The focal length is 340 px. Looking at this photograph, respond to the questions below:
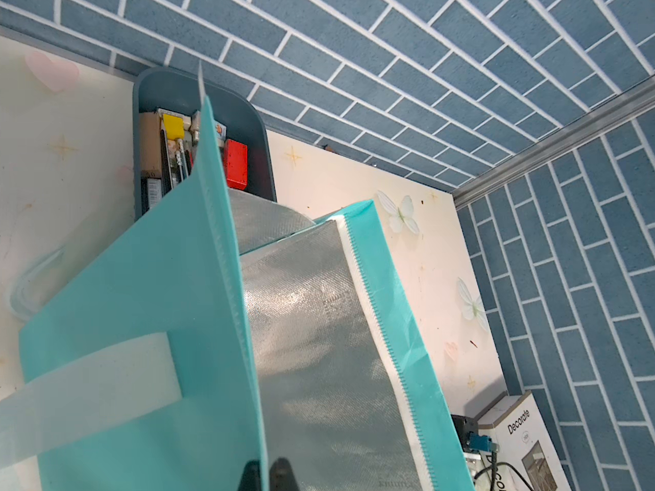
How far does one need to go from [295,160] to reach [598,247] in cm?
57.9

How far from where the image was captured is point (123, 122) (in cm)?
39.4

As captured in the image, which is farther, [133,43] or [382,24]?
[382,24]

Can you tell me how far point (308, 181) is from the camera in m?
0.57

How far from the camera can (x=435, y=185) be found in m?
0.88

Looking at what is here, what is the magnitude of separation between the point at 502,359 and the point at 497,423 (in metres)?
0.22

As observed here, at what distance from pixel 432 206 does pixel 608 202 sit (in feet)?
0.95

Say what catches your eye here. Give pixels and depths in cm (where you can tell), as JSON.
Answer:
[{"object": "small dark blue plastic bin", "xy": [255, 123], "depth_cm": 45.8}, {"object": "tall teal foil-lined delivery bag", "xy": [149, 286]}]

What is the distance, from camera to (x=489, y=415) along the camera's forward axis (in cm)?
64.3

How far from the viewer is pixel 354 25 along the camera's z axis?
0.47 meters

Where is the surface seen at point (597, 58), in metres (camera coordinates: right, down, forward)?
(0.396, -0.261, 0.622)

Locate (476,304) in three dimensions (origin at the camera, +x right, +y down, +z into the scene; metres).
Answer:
(0.307, 0.122, 0.790)

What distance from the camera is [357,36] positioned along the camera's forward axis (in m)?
0.48

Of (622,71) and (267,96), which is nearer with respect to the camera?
(267,96)

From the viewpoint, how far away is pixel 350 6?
0.44m

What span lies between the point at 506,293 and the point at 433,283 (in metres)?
0.21

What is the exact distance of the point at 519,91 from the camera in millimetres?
649

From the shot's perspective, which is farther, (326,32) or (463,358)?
(463,358)
